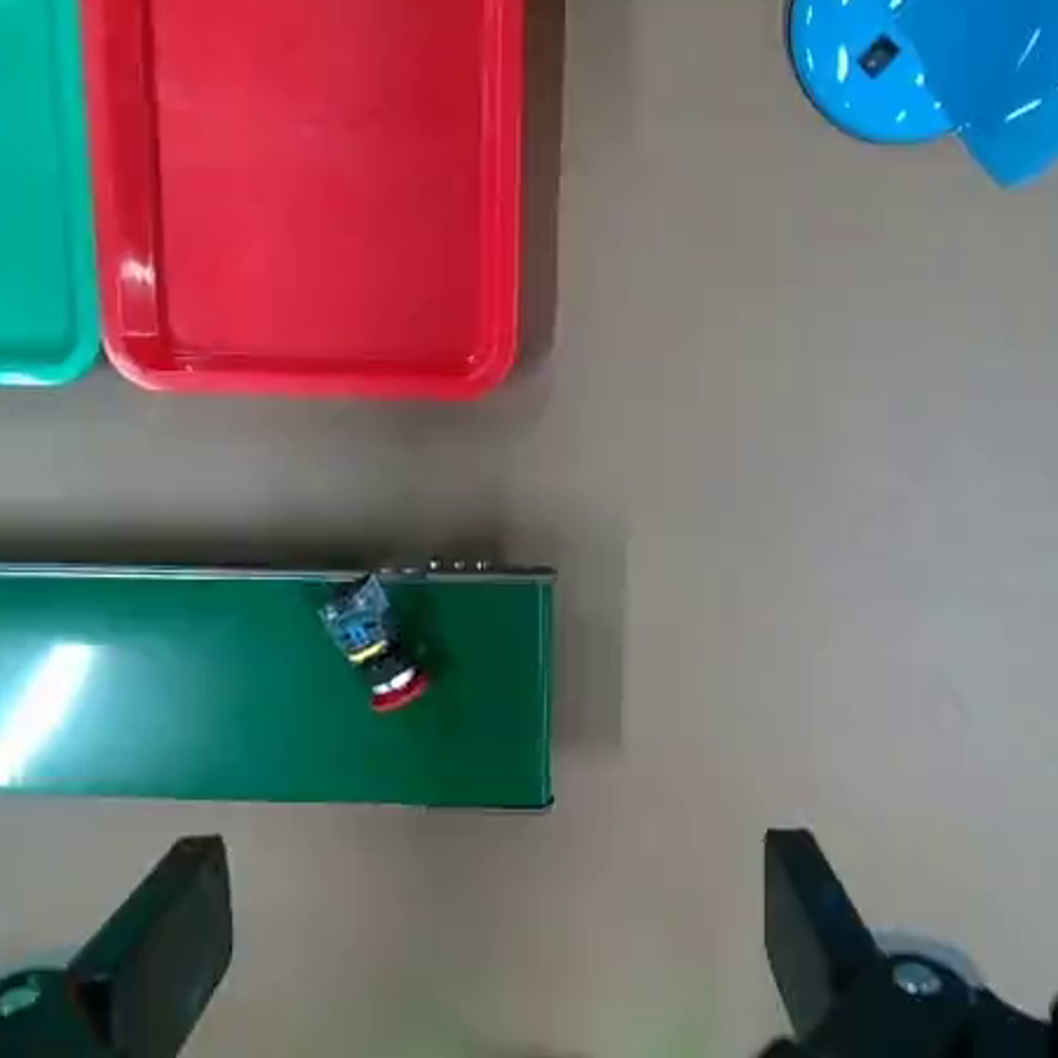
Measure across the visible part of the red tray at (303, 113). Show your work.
Real size ≈ 26.0 cm
Edge pixels: (95, 174), (519, 174)
Apparent size = 519 − 95 = 424 px
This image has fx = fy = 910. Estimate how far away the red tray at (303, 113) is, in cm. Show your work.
Depth = focal length × real size / apparent size = 910 × 26.0 / 424 = 55.8 cm
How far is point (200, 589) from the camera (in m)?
0.56
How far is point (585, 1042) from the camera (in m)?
0.70
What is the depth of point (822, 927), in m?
0.11
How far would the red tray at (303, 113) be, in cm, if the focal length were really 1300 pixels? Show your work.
Depth = focal length × real size / apparent size = 1300 × 26.0 / 424 = 79.7 cm
